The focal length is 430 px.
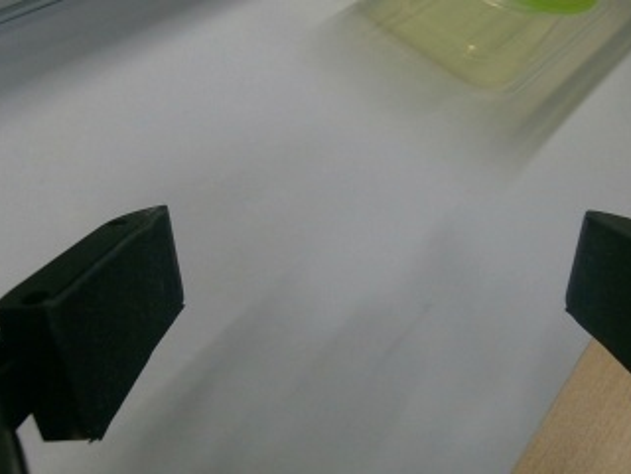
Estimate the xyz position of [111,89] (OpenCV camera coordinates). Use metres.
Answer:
(-0.080, -0.058, 0.173)

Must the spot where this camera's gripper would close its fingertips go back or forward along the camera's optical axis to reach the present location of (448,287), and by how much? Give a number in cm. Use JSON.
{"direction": "forward", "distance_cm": 2.5}

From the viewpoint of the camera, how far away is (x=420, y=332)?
0.128 metres

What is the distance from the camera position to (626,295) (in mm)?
73

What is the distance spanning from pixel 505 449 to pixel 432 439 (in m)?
0.020

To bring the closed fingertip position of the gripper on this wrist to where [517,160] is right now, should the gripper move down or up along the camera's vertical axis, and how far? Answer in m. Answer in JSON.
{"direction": "up", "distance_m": 0.037}

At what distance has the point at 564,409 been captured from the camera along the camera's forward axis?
0.118m

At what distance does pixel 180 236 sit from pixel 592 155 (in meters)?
0.164

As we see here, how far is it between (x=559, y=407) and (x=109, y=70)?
0.202 m

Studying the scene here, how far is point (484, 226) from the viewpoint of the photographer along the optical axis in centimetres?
14.9

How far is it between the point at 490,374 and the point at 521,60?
0.497ft

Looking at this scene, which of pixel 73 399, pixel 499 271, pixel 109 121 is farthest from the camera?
pixel 109 121

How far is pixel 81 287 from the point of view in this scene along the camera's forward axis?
6.7 cm

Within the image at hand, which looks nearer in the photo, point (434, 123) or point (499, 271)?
point (499, 271)

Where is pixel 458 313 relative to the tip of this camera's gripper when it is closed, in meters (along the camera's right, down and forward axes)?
(0.027, 0.017, 0.020)

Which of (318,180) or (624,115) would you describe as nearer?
(318,180)

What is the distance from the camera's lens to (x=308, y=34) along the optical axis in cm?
19.6

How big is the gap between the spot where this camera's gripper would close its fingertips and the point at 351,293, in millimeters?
26

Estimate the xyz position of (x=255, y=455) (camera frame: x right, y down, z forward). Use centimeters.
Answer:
(-1.5, 5.6, 11.0)

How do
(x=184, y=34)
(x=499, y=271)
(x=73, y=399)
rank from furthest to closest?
(x=184, y=34)
(x=499, y=271)
(x=73, y=399)

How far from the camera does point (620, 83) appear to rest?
0.623ft

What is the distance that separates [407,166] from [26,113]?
0.472 ft

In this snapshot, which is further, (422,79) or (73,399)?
(422,79)

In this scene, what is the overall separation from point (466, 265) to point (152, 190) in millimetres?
110

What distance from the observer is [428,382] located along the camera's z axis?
0.121 m

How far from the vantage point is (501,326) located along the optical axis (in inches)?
5.11

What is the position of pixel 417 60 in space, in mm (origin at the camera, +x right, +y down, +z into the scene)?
(46, -80, 191)
